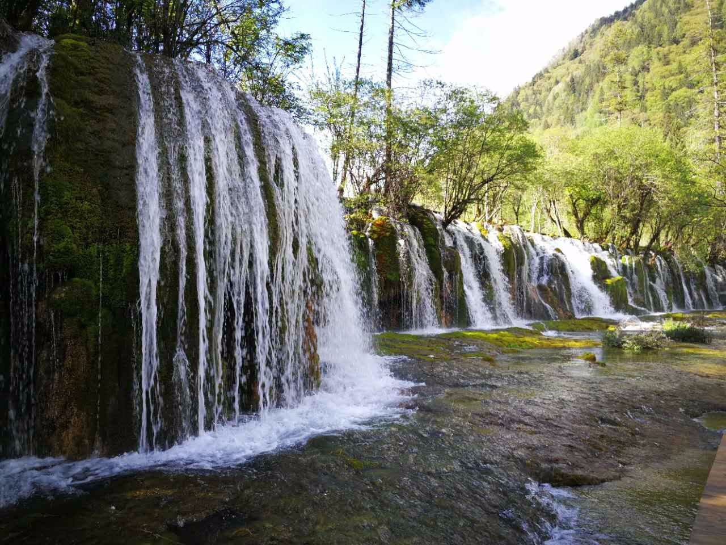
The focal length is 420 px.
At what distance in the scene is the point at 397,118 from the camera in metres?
16.2

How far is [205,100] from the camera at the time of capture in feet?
18.5

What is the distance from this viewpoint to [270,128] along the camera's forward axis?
6383 mm

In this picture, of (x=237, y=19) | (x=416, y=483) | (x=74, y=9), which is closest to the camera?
(x=416, y=483)

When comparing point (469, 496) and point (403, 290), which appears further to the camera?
point (403, 290)

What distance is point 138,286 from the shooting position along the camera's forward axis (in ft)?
13.7

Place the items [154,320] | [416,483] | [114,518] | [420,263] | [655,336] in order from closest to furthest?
1. [114,518]
2. [416,483]
3. [154,320]
4. [655,336]
5. [420,263]

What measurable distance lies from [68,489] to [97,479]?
0.20m

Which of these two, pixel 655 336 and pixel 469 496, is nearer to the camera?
pixel 469 496

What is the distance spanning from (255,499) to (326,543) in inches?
30.1

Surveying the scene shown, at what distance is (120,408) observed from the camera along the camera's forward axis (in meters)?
3.94

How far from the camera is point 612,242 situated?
114ft

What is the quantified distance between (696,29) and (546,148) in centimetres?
1779

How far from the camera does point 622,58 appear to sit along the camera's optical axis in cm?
4750

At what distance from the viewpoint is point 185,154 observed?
5.02 metres

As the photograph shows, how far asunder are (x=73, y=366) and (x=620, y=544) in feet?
14.7

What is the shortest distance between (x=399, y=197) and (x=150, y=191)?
13.1m

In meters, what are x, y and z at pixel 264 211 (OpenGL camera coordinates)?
(-1.31, 0.81, -5.64)

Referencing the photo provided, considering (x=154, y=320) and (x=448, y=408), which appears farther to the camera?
(x=448, y=408)

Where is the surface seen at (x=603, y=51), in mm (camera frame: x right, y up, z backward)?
(29442, 27078, -51812)

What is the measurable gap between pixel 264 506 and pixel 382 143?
1464 centimetres

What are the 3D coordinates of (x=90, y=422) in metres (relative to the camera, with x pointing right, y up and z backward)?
(-2.47, -1.36, -3.83)

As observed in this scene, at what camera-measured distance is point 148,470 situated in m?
3.59
